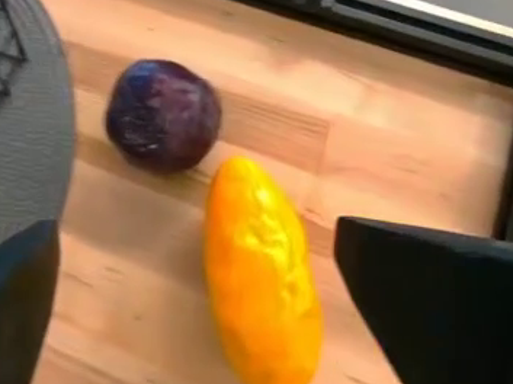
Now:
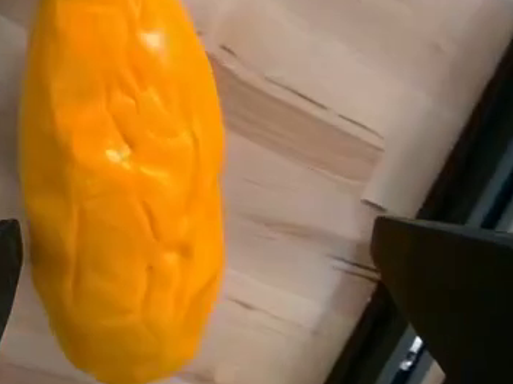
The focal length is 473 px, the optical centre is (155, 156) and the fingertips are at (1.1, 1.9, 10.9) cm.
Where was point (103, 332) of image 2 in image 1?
[257, 329]
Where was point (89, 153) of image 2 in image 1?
[240, 240]
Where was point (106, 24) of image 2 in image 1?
[245, 188]
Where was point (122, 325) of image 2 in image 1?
[266, 324]
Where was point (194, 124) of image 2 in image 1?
[287, 231]
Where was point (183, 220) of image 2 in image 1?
[288, 275]
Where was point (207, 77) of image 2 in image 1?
[292, 213]
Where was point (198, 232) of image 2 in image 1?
[298, 281]
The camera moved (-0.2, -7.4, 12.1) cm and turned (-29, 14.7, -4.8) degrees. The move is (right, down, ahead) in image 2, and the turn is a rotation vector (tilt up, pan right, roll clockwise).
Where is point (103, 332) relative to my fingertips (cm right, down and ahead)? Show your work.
Match in image 1: (257, 329)
Lens distortion: small
With the camera's turn undone = (257, 329) rotated by (29, -14.7, 4.8) degrees = (126, 82)
Shift in y = 82 - 332 = -250 px
Pixels from centre = 82 - 156 = -74 px
Depth = (focal length × move down - pixels from centre × move ahead) / shift = (473 × (-7.4) - (-74) × 12.1) / (-250) = (-3500.2 - (-895.4)) / (-250) = -2604.8 / (-250) = 10.4 cm
Right of the camera = (x - centre x) × depth / focal length = (103 - 155) × 10.4 / 473 = -1.1 cm
Down from the camera = (y - centre y) × depth / focal length = (332 - 156) × 10.4 / 473 = 3.9 cm
Offset = (right, down, depth) - fingertips = (-1.1, 3.9, 10.4) - (1.1, 1.9, 10.9) = (-2.2, 2.0, -0.5) cm
Between the fingers? maybe
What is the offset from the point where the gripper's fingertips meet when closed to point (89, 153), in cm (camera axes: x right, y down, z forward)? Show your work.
Match in image 1: (240, 240)
Lens distortion: small
With the camera's turn undone = (240, 240) rotated by (29, -14.7, 4.8) degrees = (119, -5)
Shift in y = -5 - 153 = -158 px
Pixels from centre = -5 - 156 = -161 px
Depth = (focal length × move down - pixels from centre × move ahead) / shift = (473 × (-7.4) - (-161) × 12.1) / (-158) = (-3500.2 - (-1948.1)) / (-158) = -1552.1 / (-158) = 9.8 cm
Right of the camera = (x - centre x) × depth / focal length = (89 - 155) × 9.8 / 473 = -1.4 cm
Down from the camera = (y - centre y) × depth / focal length = (153 - 156) × 9.8 / 473 = -0.1 cm
Offset = (right, down, depth) - fingertips = (-1.4, -0.1, 9.8) - (1.1, 1.9, 10.9) = (-2.5, -2.0, -1.1) cm
Between the fingers? no
